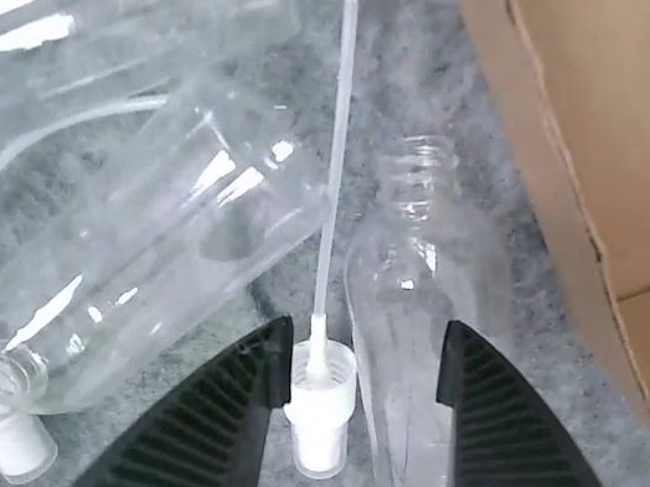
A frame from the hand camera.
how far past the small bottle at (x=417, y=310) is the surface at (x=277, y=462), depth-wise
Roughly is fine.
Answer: 3 centimetres
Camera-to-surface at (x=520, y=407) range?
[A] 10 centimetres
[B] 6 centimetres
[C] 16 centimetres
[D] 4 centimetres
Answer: [A] 10 centimetres
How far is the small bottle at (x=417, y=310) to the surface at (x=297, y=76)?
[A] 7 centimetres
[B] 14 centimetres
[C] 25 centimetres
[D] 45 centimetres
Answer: [A] 7 centimetres
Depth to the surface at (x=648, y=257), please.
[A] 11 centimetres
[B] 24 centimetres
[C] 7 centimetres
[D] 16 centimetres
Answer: [D] 16 centimetres
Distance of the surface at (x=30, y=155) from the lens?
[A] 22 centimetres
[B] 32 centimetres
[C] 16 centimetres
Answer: [C] 16 centimetres
